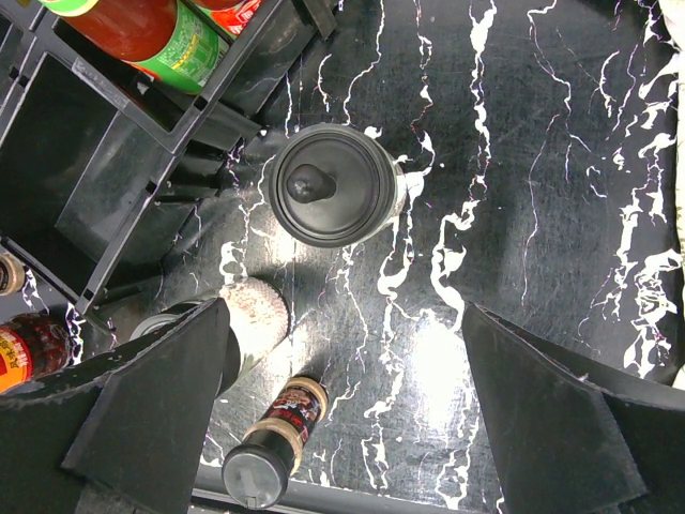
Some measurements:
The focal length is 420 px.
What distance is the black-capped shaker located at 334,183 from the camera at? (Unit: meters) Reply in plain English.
The distance from the camera to the black-capped shaker located at 334,183 is 0.199 metres.
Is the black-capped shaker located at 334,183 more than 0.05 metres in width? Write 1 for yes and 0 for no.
1
